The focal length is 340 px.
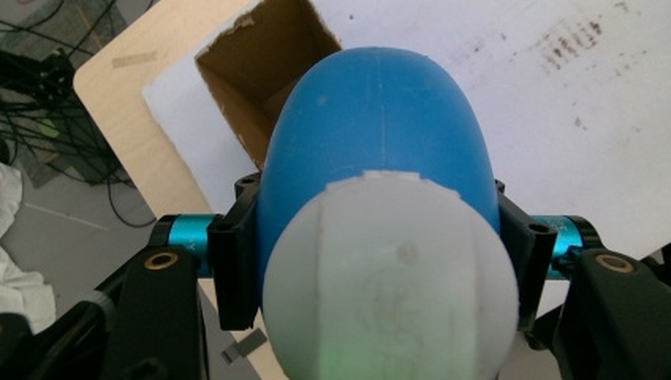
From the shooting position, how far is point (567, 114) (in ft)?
1.240

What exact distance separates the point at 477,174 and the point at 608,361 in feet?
0.141

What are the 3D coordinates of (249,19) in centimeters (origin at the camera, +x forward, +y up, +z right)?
(25.7, 12.8, -6.5)

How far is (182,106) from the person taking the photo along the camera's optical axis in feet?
1.429

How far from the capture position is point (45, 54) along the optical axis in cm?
114.6

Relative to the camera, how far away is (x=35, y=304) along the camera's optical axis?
45.67 inches

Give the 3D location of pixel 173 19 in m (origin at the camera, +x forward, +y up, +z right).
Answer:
(0.440, 0.220, -0.210)

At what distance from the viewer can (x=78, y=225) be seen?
1.155 metres

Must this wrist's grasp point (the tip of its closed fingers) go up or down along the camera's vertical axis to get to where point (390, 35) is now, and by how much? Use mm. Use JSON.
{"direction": "up", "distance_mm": 187}

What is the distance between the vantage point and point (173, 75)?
437 millimetres

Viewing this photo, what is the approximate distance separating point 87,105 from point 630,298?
1.893 ft

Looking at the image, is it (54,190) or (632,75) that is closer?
(632,75)

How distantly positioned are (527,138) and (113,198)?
3.997 feet

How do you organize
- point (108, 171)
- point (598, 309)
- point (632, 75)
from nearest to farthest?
point (598, 309) → point (632, 75) → point (108, 171)

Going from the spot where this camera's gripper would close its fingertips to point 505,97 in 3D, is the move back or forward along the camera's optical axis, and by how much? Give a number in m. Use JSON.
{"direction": "forward", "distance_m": 0.272}

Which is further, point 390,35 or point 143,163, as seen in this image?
point 143,163

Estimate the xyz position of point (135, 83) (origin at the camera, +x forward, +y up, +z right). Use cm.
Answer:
(45.1, 14.2, -26.5)

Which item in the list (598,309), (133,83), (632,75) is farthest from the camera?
(133,83)

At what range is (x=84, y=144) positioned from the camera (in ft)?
3.678

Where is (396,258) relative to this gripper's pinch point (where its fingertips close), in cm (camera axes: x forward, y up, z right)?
(-5.8, -0.4, 0.0)

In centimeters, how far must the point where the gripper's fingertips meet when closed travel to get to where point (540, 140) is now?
35.3

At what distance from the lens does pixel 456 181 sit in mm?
78

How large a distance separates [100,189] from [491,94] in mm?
1225

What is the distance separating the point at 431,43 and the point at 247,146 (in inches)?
10.29

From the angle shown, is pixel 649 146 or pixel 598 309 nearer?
pixel 598 309

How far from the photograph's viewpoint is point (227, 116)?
252mm

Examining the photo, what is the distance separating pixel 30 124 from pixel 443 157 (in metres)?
1.494
